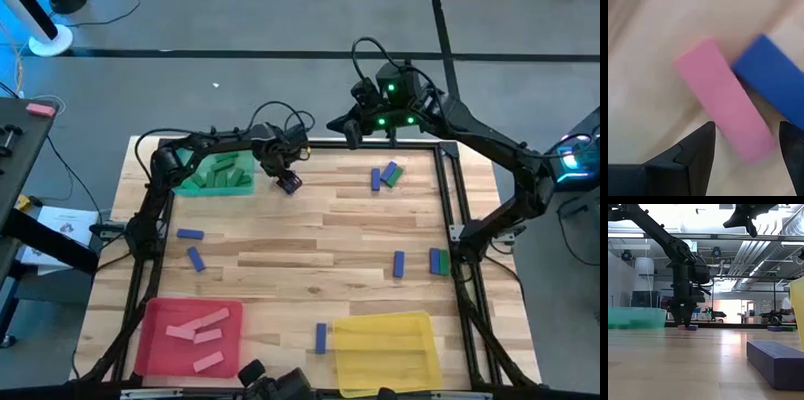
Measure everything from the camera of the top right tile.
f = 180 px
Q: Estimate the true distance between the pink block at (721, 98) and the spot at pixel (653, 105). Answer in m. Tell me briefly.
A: 0.045m
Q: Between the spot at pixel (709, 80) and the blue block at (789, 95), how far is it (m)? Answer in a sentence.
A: They're about 0.042m apart.
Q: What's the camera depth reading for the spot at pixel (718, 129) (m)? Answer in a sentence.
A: I'd say 0.113m.
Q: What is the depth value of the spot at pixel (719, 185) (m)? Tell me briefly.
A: Close to 0.123m.
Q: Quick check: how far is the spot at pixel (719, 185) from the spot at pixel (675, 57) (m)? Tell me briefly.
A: Straight line: 0.091m.
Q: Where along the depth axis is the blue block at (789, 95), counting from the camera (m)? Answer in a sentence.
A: It's about 0.087m away.
